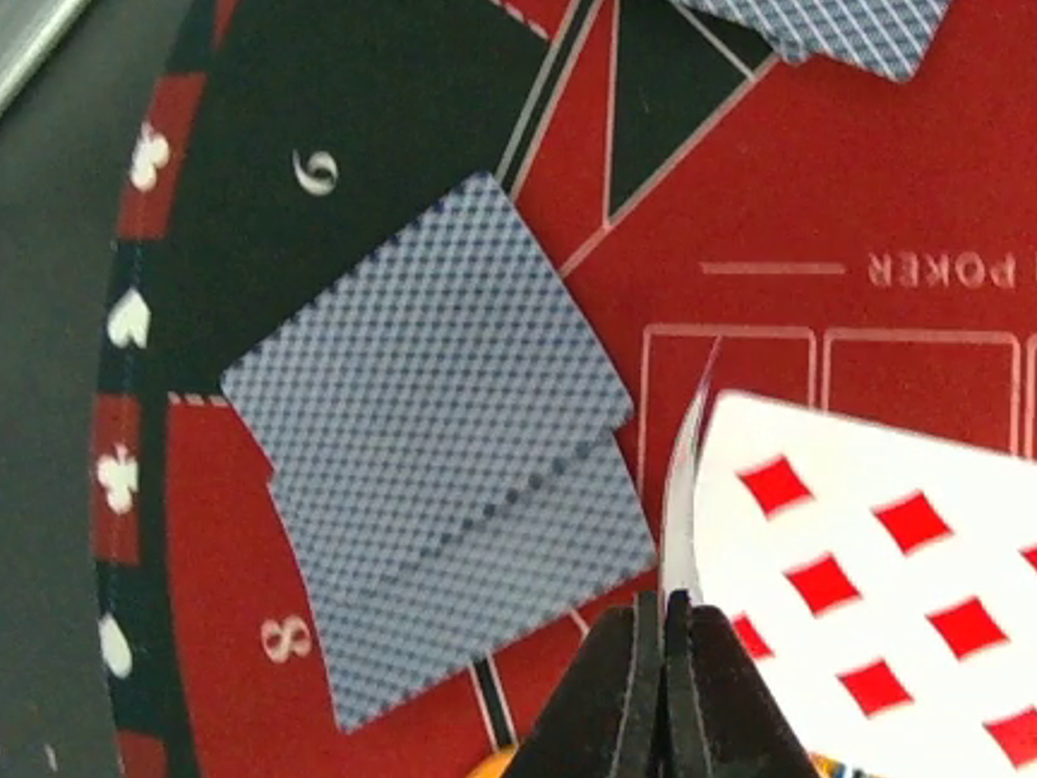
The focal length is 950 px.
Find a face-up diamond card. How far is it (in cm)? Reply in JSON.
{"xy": [946, 608], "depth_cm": 16.9}
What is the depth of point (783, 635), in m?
0.179
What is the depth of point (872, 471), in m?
0.176
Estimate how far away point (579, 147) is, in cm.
20.3
